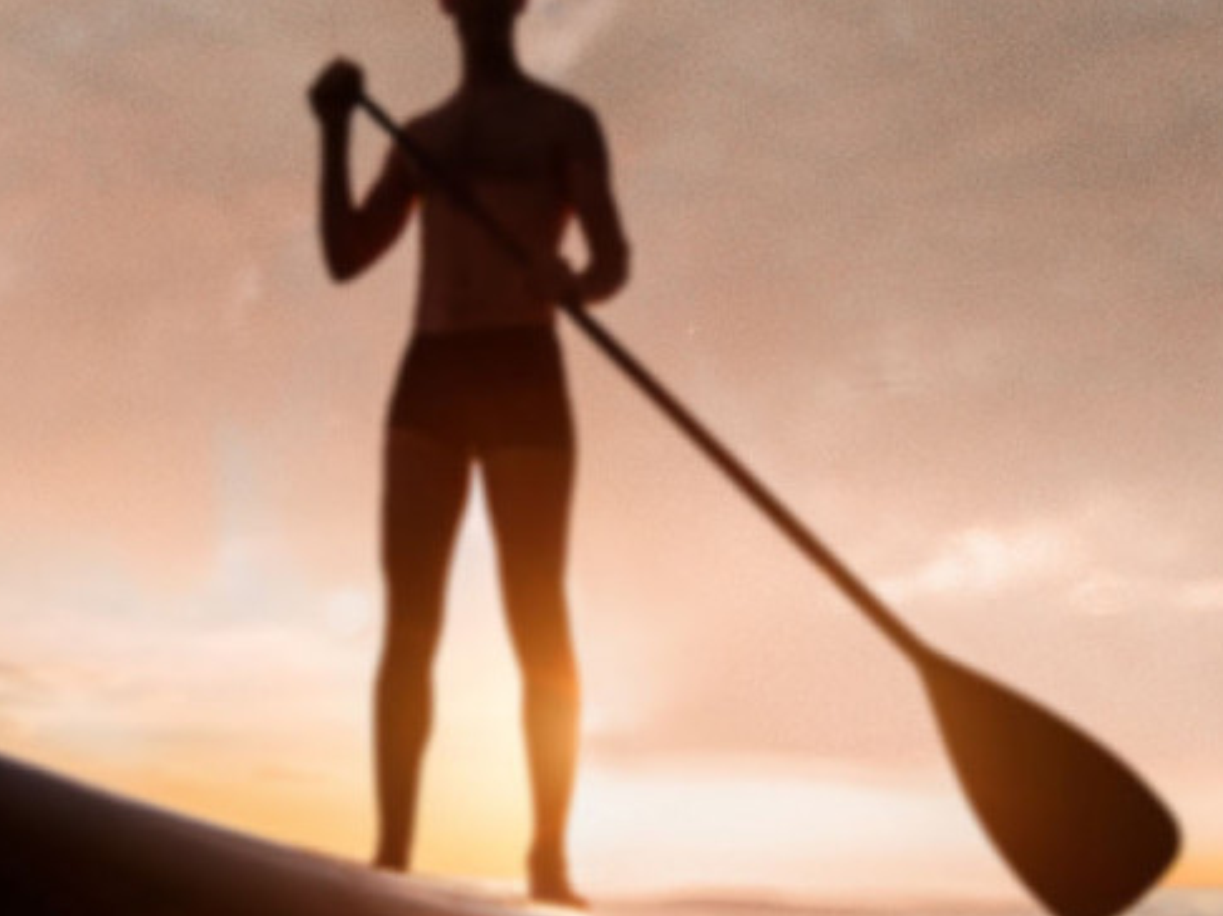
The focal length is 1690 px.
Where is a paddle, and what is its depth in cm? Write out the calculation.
Location: (975, 713)
Endpoints: (361, 94), (1146, 889)
Apparent size = √((1146 - 361)² + (889 - 94)²) = 1117 px
Real size ≈ 182.6 cm
Depth = focal length × real size / apparent size = 1690 × 182.6 / 1117 = 276.3 cm
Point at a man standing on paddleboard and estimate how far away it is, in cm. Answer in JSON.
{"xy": [481, 366], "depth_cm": 327.1}
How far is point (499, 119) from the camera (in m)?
3.425
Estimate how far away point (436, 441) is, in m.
3.277
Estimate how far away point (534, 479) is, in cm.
328.7
